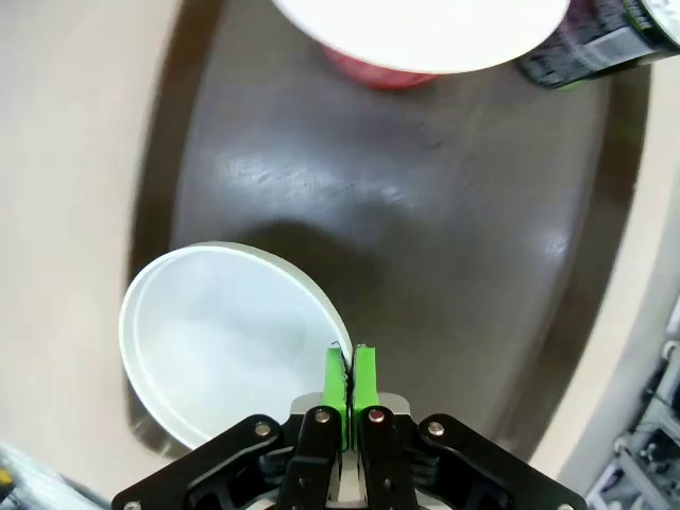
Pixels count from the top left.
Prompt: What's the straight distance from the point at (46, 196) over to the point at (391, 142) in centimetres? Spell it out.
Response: Twenty-four centimetres

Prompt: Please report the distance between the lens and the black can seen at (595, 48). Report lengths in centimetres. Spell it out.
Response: Twelve centimetres

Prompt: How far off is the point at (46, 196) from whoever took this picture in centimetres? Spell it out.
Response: Twenty-one centimetres

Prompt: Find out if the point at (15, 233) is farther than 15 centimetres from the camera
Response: Yes

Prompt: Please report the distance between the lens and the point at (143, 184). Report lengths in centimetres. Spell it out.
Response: Nineteen centimetres

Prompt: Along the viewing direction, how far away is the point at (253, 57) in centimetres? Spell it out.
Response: Nineteen centimetres

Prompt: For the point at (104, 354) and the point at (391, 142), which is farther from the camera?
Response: The point at (104, 354)

